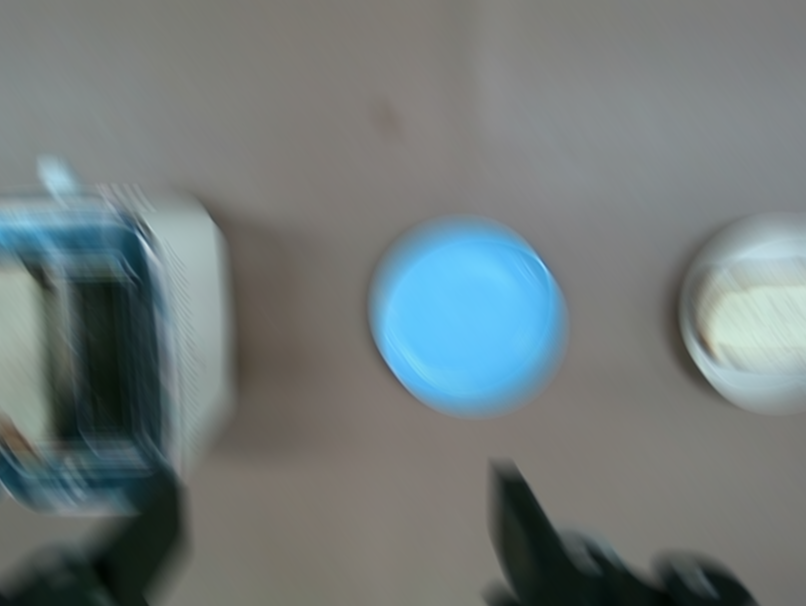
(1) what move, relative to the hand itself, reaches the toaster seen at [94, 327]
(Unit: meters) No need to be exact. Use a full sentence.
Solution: The fingertips will meet the toaster seen at [94, 327] after a gripper-frame move of 0.21 m left, 0.01 m up and 0.25 m forward.
